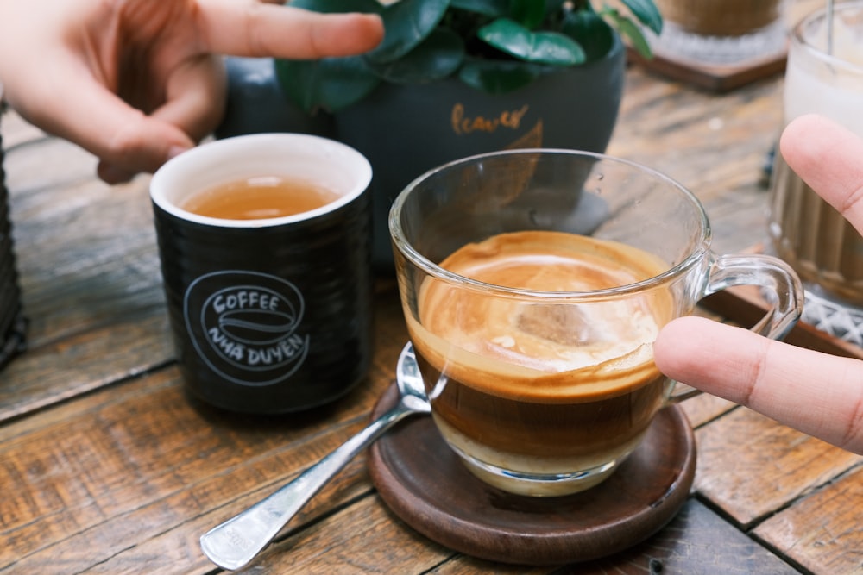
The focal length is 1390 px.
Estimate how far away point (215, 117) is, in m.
0.500
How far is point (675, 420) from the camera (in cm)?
44.1
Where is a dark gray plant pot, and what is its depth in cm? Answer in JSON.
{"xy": [441, 124], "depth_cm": 47.9}
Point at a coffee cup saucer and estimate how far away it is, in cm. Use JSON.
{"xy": [532, 519], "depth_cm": 40.4}
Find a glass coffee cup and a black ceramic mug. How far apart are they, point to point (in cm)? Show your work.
Glass coffee cup: at (555, 308), depth ≈ 39.2 cm
Black ceramic mug: at (269, 276), depth ≈ 42.4 cm
Offset across the image ≈ 8.5 cm
Depth offset = 42.4 - 39.2 = 3.2 cm
Total distance = sqrt(offset across the image^2 + depth offset^2) = sqrt(8.5^2 + 3.2^2) = 9.1 cm
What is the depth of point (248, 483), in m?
0.431
